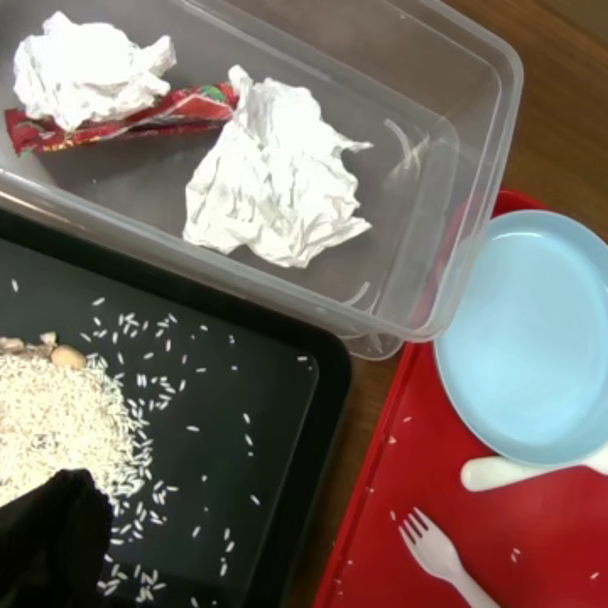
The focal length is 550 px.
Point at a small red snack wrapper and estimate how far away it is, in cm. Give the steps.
Position in the image: (191, 110)
Opposite edges: (9, 132), (235, 105)
Size in pixels = sqrt((235 - 9)^2 + (132 - 105)^2) = 228 px
Physical size ≈ 12.4 cm
Distance from the camera = focal length * physical size / size in pixels = 550 * 12.4 / 228 = 29.9 cm
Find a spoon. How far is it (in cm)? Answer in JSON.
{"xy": [492, 472], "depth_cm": 38.0}
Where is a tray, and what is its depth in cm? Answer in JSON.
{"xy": [536, 531], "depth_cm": 39.3}
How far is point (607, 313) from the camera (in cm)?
43.4
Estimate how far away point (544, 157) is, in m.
0.45
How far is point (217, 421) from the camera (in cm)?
33.0
